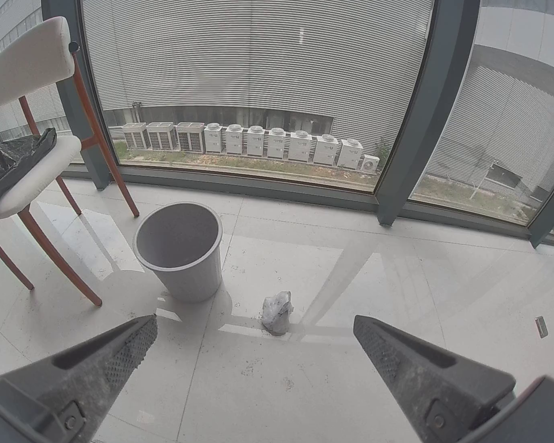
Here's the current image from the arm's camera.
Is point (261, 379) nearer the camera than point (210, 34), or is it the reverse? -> point (261, 379)
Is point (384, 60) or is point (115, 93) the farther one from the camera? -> point (115, 93)
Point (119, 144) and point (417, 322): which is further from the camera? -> point (119, 144)
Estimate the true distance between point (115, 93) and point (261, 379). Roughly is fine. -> 1.25 metres
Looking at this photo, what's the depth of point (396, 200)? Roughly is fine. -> 0.84 metres
